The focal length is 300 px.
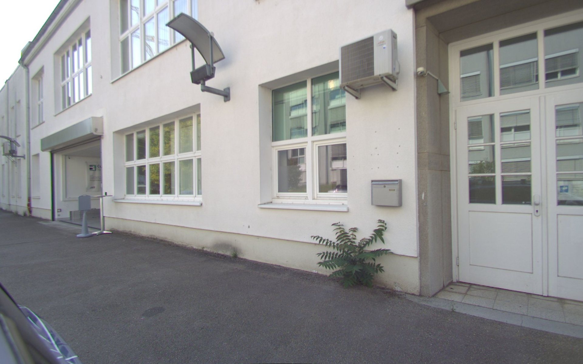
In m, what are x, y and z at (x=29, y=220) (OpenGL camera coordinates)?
(-13.42, -1.98, -15.80)

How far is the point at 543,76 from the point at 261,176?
4015 millimetres

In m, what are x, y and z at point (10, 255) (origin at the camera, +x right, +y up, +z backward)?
(-5.99, -1.57, -6.57)

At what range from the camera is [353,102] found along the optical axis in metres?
4.17

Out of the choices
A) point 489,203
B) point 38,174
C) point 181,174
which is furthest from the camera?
point 38,174

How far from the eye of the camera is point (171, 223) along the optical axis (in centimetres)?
723

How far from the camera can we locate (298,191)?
5.26 metres

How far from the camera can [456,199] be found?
13.5 ft

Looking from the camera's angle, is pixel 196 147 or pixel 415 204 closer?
pixel 415 204

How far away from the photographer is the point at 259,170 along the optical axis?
5329 millimetres

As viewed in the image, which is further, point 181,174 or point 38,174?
point 38,174

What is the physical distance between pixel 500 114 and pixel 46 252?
8.91m

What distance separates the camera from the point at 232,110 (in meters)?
5.81

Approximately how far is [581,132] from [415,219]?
197 centimetres

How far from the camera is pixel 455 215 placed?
13.6ft

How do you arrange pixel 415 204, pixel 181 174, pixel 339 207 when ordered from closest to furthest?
pixel 415 204
pixel 339 207
pixel 181 174

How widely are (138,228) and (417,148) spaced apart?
302 inches

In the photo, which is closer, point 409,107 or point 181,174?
point 409,107

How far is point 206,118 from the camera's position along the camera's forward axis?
6.33m

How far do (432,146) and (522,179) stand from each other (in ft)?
16.0

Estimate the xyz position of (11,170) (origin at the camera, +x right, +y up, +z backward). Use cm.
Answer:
(-1826, 67, -2011)

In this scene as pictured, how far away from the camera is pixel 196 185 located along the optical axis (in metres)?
7.21

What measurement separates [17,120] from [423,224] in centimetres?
2424
